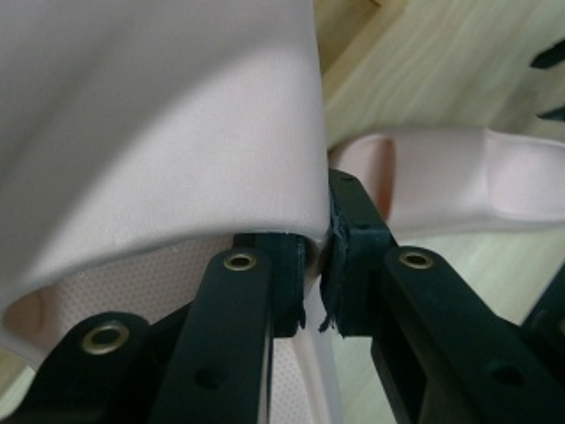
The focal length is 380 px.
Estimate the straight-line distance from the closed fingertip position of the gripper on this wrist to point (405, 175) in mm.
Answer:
240

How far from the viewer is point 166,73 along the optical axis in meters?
0.10

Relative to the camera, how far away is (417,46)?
39.8 cm

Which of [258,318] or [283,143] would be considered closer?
[258,318]

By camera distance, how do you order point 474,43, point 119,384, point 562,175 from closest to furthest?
point 119,384
point 562,175
point 474,43

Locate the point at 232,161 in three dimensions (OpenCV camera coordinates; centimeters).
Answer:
(-1.2, -1.2, 9.3)

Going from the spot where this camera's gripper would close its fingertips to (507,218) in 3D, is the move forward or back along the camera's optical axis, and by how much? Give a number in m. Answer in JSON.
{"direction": "forward", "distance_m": 0.242}

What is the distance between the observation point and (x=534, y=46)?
0.40 meters

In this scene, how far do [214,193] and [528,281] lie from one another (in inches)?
15.22

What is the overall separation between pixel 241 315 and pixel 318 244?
3.8cm

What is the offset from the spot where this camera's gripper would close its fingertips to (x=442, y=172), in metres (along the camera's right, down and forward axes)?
(0.127, -0.028, 0.208)

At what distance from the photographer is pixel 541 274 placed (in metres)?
0.37

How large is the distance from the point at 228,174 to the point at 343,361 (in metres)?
0.31

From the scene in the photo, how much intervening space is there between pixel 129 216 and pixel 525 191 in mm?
370

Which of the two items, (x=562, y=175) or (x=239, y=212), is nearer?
(x=239, y=212)

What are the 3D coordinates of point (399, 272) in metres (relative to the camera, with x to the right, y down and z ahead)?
(0.023, 0.012, 0.075)

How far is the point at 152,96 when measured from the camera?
0.323ft

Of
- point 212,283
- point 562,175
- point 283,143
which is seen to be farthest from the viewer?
point 562,175

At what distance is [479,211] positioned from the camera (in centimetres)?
31.1

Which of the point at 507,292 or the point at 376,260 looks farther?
the point at 507,292

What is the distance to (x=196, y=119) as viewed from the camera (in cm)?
9.6

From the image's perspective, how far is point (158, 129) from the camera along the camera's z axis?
0.10 meters

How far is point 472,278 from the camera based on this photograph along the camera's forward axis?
1.217 ft

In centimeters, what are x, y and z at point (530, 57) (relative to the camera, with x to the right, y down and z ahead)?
(26.1, -16.3, 40.1)

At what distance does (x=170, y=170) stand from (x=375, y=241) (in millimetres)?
51

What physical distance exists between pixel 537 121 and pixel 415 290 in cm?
41.6

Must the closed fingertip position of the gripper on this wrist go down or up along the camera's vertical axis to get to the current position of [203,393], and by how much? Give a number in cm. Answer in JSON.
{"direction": "down", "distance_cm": 2.8}
